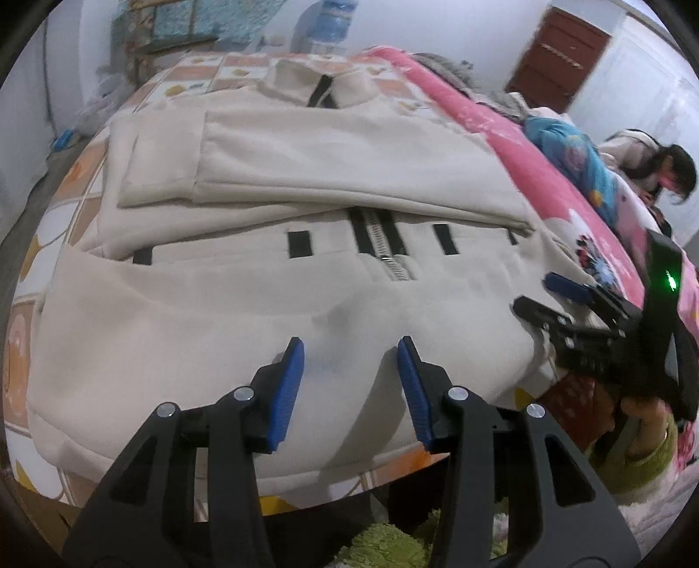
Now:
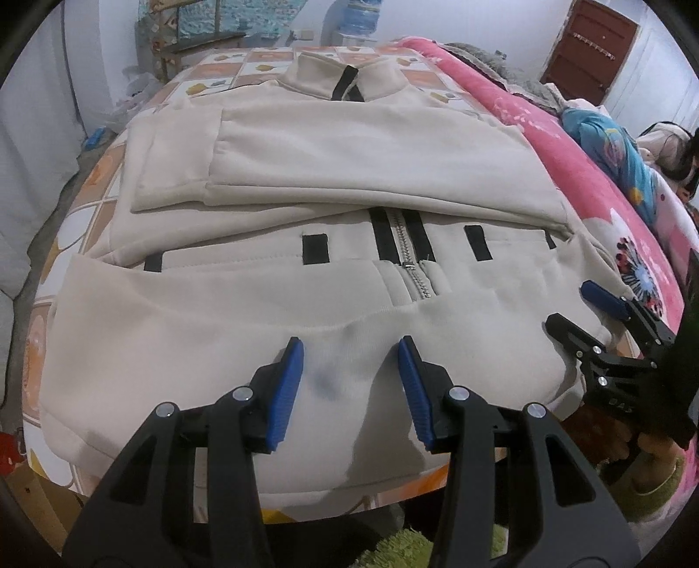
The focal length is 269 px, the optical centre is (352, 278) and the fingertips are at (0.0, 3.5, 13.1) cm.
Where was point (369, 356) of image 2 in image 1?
[361, 344]
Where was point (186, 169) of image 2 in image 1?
[174, 167]
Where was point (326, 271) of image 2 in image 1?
[311, 264]
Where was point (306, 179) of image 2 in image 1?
[291, 180]
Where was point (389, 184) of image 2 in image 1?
[367, 186]
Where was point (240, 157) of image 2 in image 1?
[227, 157]
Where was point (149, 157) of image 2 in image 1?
[134, 155]
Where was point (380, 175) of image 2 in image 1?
[359, 178]
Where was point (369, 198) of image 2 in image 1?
[349, 198]
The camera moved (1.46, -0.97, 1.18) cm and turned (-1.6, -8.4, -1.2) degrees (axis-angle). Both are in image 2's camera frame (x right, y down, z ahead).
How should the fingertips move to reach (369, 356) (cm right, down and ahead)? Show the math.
In image 1: (361, 344)
Lens distortion: small
Without the rotation = (361, 344) rotated by (1.6, 8.4, 1.2) degrees = (399, 338)
Shift in x = 399 - 369 = 30 px
Pixels from centre = 399 - 352 = 47 px
Depth = (focal length · move right - pixels from centre · move ahead) / shift = (269 · 1.46 - 47 · 1.18) / 30 = (392.74 - 55.46) / 30 = 337.28 / 30 = 11.2 cm
Right of the camera = (x - centre x) · depth / focal length = (369 - 352) · 11.2 / 269 = 0.7 cm
Down from the camera = (y - centre y) · depth / focal length = (356 - 278) · 11.2 / 269 = 3.2 cm
Offset = (right, down, depth) - fingertips = (0.7, 3.2, 11.2) - (0.0, 3.5, 13.1) = (0.7, -0.3, -1.9) cm
Between the fingers? yes
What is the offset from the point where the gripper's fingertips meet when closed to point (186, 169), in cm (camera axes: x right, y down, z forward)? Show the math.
In image 1: (174, 167)
Lens distortion: too large to triangulate
Estimated depth ≈ 15.7 cm
Right of the camera ≈ -12.0 cm
Down from the camera ≈ -7.9 cm
Offset = (right, down, depth) - fingertips = (-12.0, -7.9, 15.7) - (0.0, 3.5, 13.1) = (-12.0, -11.4, 2.6) cm
Between the fingers? no
